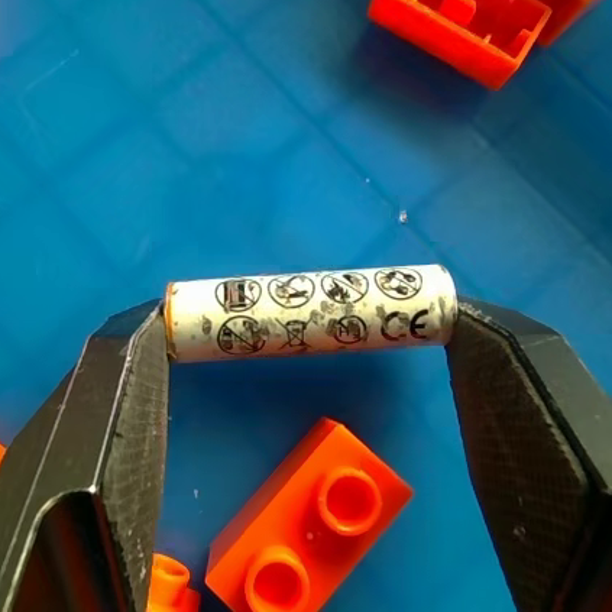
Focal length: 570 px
**Question:** Estimate the silver-grey battery @ 310,313's real width, not how big it looks in the image.
**Answer:** The silver-grey battery @ 310,313 is roughly 1.4 cm across.

**Question:** Need to know how long the silver-grey battery @ 310,313 is before moving on.
**Answer:** The object referred to as the silver-grey battery @ 310,313 is roughly 4.9 cm long.

**Question:** Work out how far the silver-grey battery @ 310,313 is from the camera's viewpoint.
**Answer:** In this image, the depth of the silver-grey battery @ 310,313 is roughly 9.4 cm.

